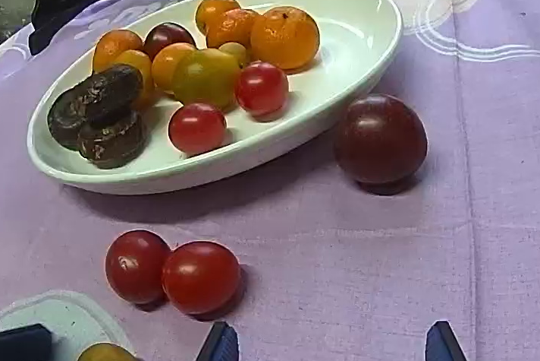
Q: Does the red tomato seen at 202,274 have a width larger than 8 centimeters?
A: No.
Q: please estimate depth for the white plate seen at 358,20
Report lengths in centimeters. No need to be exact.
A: 31
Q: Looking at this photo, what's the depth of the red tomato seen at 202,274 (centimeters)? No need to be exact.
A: 17
